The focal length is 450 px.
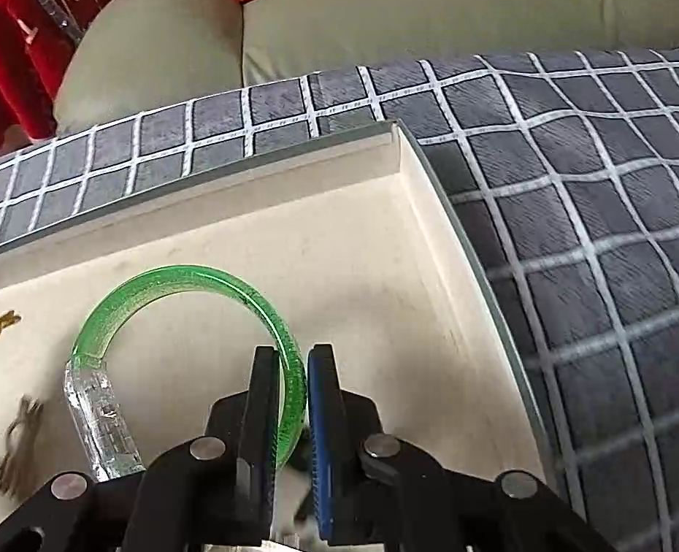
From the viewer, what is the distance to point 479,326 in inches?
6.26

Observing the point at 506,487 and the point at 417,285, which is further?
the point at 417,285

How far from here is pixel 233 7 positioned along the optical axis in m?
0.551

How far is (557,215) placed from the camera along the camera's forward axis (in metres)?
0.197

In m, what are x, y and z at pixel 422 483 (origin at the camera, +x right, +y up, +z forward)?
(0.015, -0.035, 0.069)

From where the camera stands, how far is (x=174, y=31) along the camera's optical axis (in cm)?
47.2

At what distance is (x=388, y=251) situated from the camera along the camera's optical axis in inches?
7.88

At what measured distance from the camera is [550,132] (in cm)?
22.2

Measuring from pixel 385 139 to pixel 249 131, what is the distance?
0.323 ft

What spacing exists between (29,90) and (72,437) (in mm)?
668

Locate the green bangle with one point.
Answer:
[185,283]

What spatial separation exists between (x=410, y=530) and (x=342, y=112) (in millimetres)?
236

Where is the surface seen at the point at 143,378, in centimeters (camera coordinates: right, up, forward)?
(-8.5, -4.7, 18.1)

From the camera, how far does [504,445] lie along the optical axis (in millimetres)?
150

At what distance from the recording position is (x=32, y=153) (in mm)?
281

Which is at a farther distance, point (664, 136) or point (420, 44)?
point (420, 44)

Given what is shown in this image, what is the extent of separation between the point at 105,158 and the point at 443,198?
22.5 cm

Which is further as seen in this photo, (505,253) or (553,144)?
(553,144)
